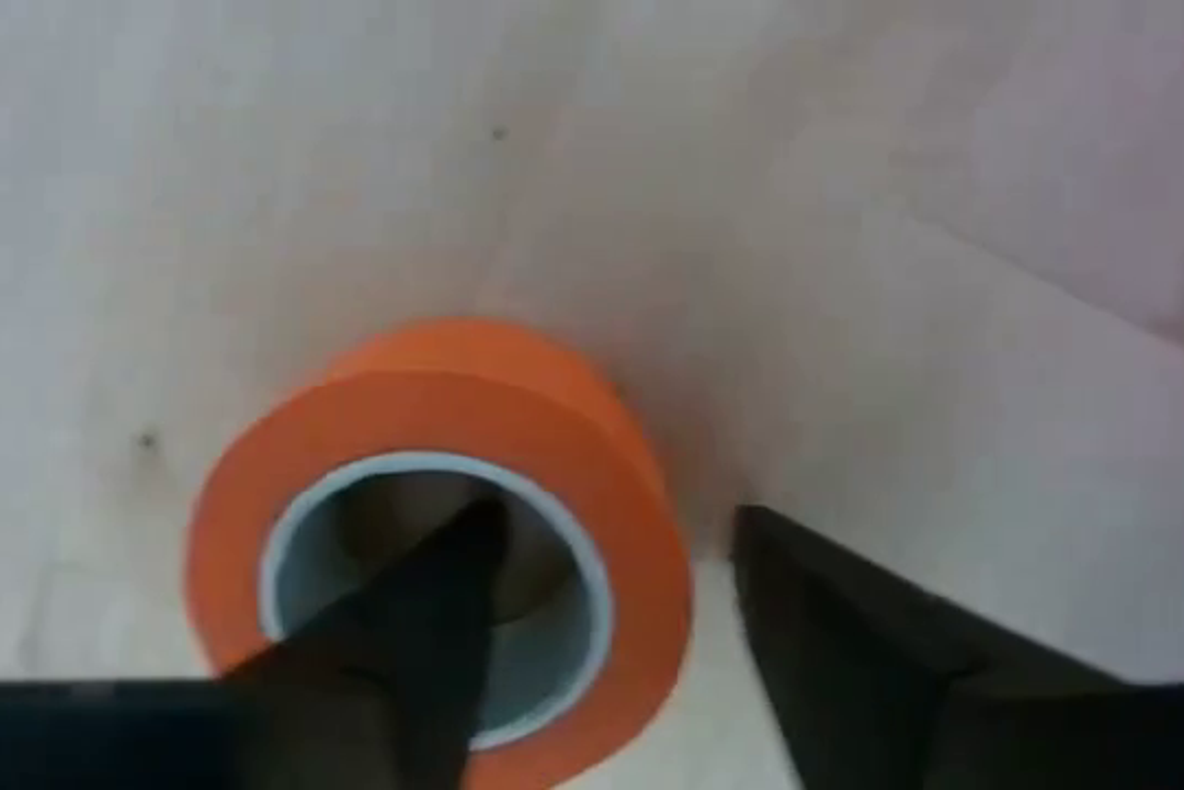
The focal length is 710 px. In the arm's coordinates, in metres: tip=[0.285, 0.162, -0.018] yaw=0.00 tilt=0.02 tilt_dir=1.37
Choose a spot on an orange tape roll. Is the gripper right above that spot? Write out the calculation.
Orange tape roll: at (645, 582)
Spot straight below the gripper: (608, 526)
Gap right in the image ≈ 0.001 m
Gap up in the image ≈ 0.010 m, ignoring height (the point only appears below the landing spot because of the viewpoint)
Image right, in the arm's axes = (cos(yaw), sin(yaw)) = (cos(0.00), sin(0.00)) = (1.000, 0.000)
Image up, in the arm's axes = (-sin(yaw), cos(yaw)) = (0.000, 1.000)
Move = gap right * image right + gap up * image up = 0.001 * (1.000, 0.000) + 0.010 * (0.000, 1.000) = (0.001, 0.010) m
Goal = tip + move = (0.285, 0.162) + (0.001, 0.010) = (0.286, 0.172) m
Distance to move = sqrt(0.001^2 + 0.010^2) = 0.010 m
Lined up (within 0.02 m)? 0.010 < 0.02, so yes
